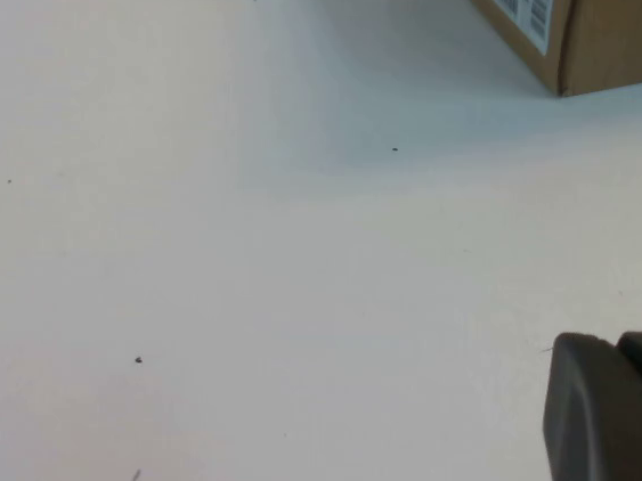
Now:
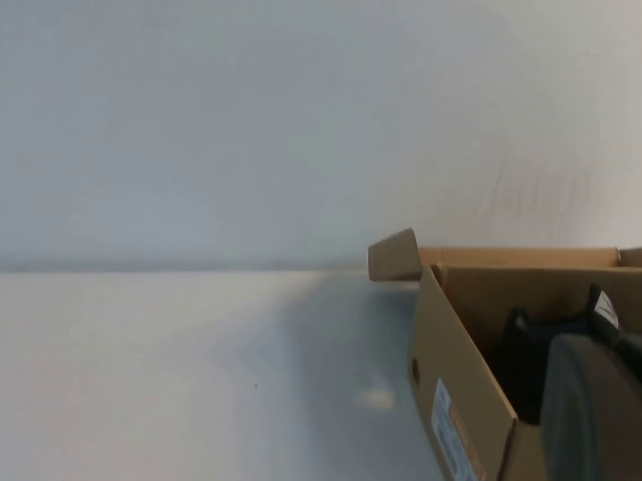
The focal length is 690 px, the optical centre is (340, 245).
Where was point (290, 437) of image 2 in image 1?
[305, 35]
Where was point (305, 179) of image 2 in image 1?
out of view
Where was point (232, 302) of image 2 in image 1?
out of view
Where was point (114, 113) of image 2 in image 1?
out of view
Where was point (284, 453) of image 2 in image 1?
[300, 49]
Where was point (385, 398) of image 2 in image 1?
out of view
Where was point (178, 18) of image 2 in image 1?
out of view
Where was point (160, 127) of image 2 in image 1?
out of view
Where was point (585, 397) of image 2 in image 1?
on the gripper
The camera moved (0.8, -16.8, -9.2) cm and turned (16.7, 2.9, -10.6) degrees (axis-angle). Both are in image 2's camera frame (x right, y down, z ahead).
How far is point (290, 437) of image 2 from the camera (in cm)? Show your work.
Same point in image 1: (305, 35)
Lens distortion: small
With the camera's turn undone = (305, 35) rotated by (-16.7, -2.9, 10.6) degrees = (292, 235)
Shift in y = 235 − 437 = -202 px
Pixels from centre = 235 − 245 = -10 px
Depth = (focal length × move down − pixels from centre × move ahead) / shift = (690 × (-16.8) − (-10) × (-9.2)) / (-202) = (-11592 − 92) / (-202) = -11684 / (-202) = 57.8 cm
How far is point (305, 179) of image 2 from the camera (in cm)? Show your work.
Same point in image 1: out of view, so can't triangulate
Estimated depth ≈ 77.5 cm
